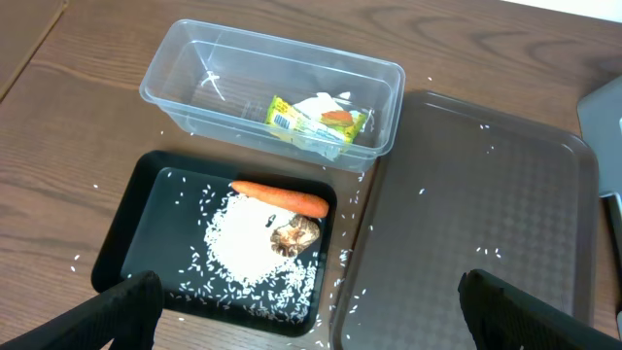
To slide the black tray at 148,246 away from the centre of the photo, which side of it should I push, right or left? -> Right.
Is the strip of image to the left of the black tray at 148,246 narrower than the strip to its right? -> Yes.
